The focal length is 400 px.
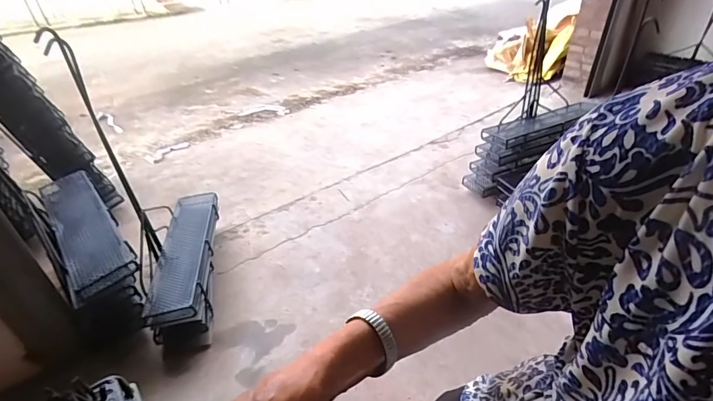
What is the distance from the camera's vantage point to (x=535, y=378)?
0.397 meters

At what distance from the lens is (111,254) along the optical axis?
1.079 metres

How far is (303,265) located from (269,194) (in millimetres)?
561

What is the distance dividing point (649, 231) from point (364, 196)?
5.457 feet

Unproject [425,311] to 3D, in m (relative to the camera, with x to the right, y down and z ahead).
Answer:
(0.068, 0.111, 0.389)

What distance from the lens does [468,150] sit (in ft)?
6.876

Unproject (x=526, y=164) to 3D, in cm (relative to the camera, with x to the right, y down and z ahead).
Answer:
(69.7, -14.6, 160.7)

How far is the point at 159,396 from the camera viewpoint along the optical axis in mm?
1084

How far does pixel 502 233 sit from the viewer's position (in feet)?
1.035

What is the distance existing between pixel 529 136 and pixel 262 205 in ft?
3.920

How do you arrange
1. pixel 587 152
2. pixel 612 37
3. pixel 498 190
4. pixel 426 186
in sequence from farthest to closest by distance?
pixel 612 37 > pixel 426 186 > pixel 498 190 > pixel 587 152

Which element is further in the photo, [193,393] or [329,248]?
[329,248]

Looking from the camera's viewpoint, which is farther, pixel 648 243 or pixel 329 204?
pixel 329 204

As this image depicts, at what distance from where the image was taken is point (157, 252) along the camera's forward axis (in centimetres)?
138.6

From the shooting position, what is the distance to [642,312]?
216 millimetres

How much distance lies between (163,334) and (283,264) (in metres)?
0.466

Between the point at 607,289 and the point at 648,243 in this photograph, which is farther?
the point at 607,289

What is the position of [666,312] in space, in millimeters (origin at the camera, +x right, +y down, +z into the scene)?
(165, 60, 206)

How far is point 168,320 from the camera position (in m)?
1.135

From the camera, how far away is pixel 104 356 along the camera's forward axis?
113.6 cm

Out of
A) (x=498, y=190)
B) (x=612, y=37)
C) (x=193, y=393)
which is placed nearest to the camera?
(x=193, y=393)

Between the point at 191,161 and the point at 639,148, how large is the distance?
8.287 ft

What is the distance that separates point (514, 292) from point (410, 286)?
0.114 m
